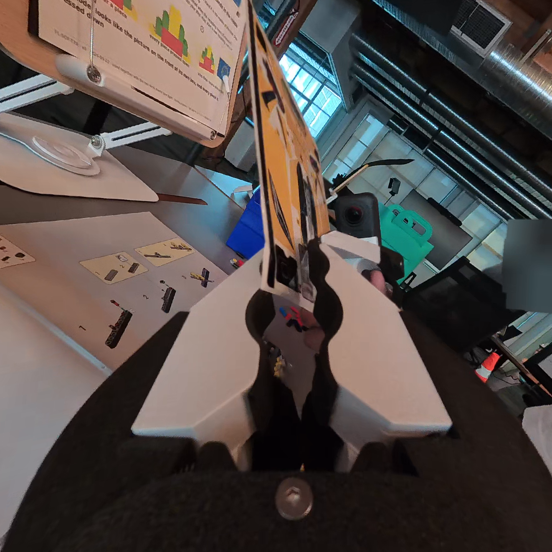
Measured from the camera, point (5, 375) is 0.158 m away.
As far as I can tell, point (55, 223) is 0.311 m from the camera.
Checking point (222, 171) against point (106, 373), the one with less depth is point (106, 373).
Measured from the camera, the closer of point (345, 402) and point (331, 12) is point (345, 402).
The distance from the camera to point (174, 372) comes out to 0.077 m.
